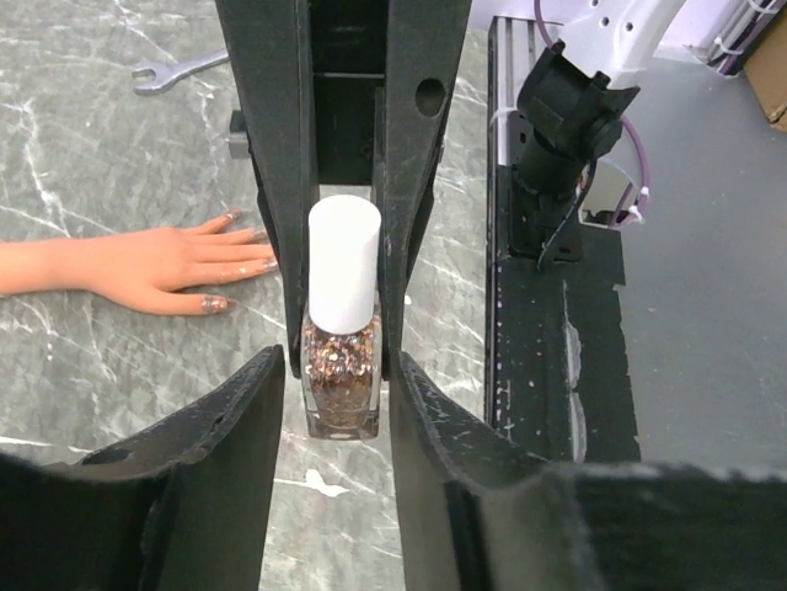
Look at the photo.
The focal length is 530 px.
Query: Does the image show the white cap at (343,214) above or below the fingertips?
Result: Above.
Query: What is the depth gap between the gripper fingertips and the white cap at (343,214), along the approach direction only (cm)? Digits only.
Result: 0.6
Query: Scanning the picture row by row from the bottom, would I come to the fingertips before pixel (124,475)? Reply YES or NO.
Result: NO.
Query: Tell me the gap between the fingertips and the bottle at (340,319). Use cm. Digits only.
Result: 2.5
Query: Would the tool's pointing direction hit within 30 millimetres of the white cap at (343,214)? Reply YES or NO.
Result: NO.
